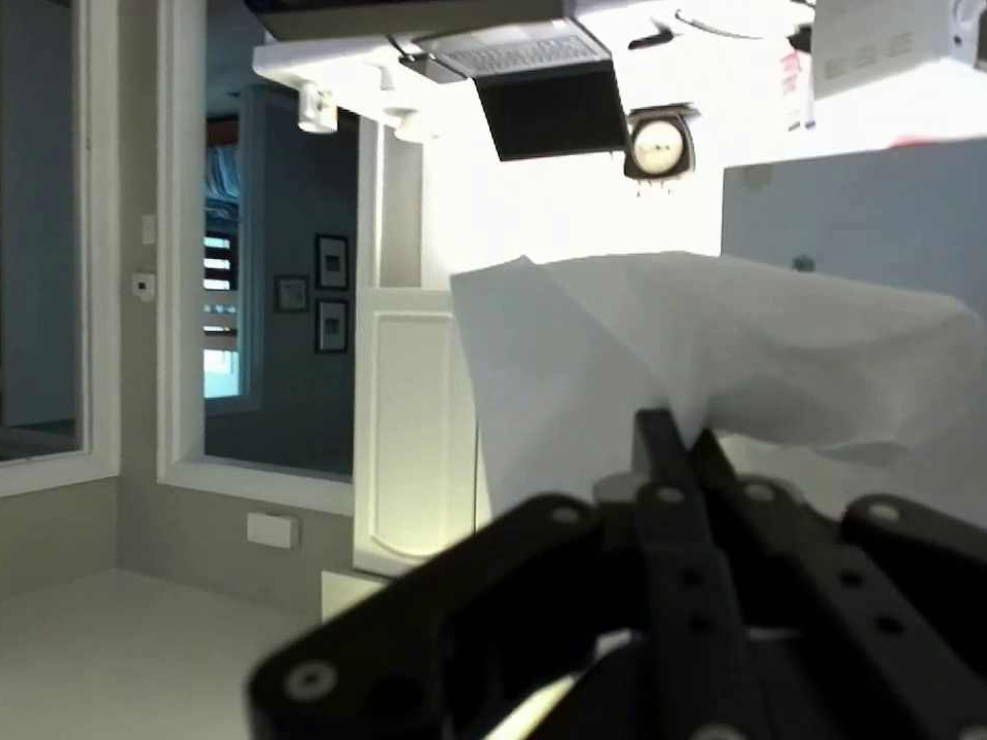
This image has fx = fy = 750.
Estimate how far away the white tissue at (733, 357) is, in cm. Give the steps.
Actual span ~ 12.0 cm
Endpoints: (474, 390), (982, 326)
Span in pixels = sqrt((982 - 474)**2 + (390 - 326)**2) = 512 px
Distance from the camera = focal length * actual span / span in pixels = 750 * 12.0 / 512 = 17.6 cm
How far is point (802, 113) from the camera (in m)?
1.685
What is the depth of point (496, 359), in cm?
18.3
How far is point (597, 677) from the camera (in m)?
0.089
